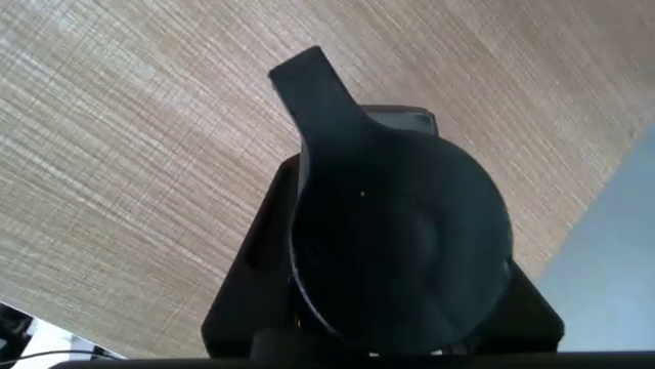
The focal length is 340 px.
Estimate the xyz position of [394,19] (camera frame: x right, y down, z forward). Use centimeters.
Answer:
(3.9, -9.2, 18.5)

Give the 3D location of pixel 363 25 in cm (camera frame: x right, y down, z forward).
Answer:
(2.1, -8.7, 18.1)

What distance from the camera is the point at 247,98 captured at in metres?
0.172

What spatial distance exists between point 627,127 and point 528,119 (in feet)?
0.304

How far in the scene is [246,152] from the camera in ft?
0.578

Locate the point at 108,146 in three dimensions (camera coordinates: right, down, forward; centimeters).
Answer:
(-10.4, -1.8, 15.8)

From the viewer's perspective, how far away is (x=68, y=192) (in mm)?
157

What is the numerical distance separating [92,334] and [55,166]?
0.289 feet

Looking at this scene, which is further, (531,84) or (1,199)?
(531,84)

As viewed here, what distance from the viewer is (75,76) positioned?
5.91 inches

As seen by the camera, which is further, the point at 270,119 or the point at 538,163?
the point at 538,163

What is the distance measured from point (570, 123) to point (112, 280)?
30.0 cm

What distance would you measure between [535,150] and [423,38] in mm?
111

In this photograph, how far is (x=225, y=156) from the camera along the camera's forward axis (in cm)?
17.4

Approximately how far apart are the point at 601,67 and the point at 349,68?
185mm

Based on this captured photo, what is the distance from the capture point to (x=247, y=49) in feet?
0.551

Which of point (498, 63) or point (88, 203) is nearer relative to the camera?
point (88, 203)

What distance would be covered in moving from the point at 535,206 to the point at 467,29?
0.130m

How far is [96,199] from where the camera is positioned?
0.526ft

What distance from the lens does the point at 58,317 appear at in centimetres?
16.5

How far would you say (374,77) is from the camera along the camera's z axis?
0.614ft
